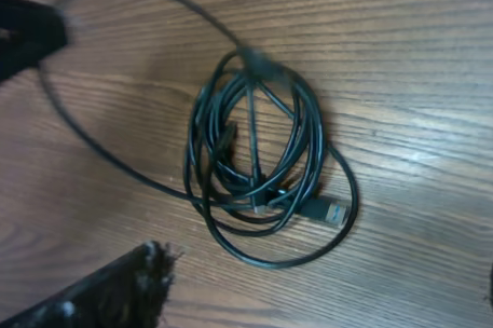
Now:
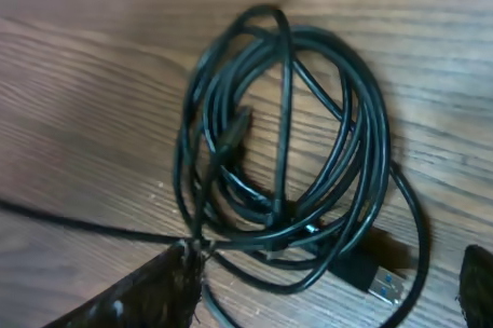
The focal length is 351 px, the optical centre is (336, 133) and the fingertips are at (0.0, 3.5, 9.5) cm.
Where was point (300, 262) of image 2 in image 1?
[274, 216]
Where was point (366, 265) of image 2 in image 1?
[320, 205]
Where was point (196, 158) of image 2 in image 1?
[199, 155]
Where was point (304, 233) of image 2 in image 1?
[277, 194]
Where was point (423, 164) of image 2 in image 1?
[349, 139]
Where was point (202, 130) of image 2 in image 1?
[202, 139]
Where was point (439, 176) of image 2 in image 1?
[359, 145]
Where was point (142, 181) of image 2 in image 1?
[157, 179]
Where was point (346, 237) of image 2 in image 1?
[302, 189]
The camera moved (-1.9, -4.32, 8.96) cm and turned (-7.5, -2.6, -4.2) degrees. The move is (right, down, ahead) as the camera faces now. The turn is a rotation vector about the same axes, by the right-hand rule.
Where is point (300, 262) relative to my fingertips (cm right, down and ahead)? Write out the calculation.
In image 1: (274, 216)
Lens distortion: small
Without the rotation = (274, 216) rotated by (7.5, 2.6, 4.2) degrees = (287, 164)
Disparity in y = 164 - 262 = -98 px
Pixels from centre = 164 - 133 = 31 px
Depth = (focal length * move down - pixels from centre * move ahead) / disparity = (351 * (-4.32) - 31 * 8.96) / (-98) = (-1516.32 - 277.76) / (-98) = -1794.08 / (-98) = 18.3 cm
Right of the camera = (x - centre x) * depth / focal length = (300 - 336) * 18.3 / 351 = -1.9 cm
Down from the camera = (y - centre y) * depth / focal length = (262 - 133) * 18.3 / 351 = 6.7 cm
Offset = (right, down, depth) - fingertips = (-1.9, 6.7, 18.3) - (0.0, 3.5, 9.5) = (-1.9, 3.2, 8.8) cm
Would closing now pinch that exact spot? no
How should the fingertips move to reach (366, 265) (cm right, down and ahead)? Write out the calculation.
In image 1: (320, 205)
Lens distortion: small
Without the rotation = (320, 205) rotated by (7.5, 2.6, 4.2) degrees = (333, 157)
Disparity in y = 157 - 265 = -108 px
Pixels from centre = 157 - 133 = 24 px
Depth = (focal length * move down - pixels from centre * move ahead) / disparity = (351 * (-4.32) - 24 * 8.96) / (-108) = (-1516.32 - 215.04) / (-108) = -1731.36 / (-108) = 16.0 cm
Right of the camera = (x - centre x) * depth / focal length = (366 - 336) * 16.0 / 351 = 1.4 cm
Down from the camera = (y - centre y) * depth / focal length = (265 - 133) * 16.0 / 351 = 6.0 cm
Offset = (right, down, depth) - fingertips = (1.4, 6.0, 16.0) - (0.0, 3.5, 9.5) = (1.4, 2.5, 6.5) cm
Would closing now pinch that exact spot? no
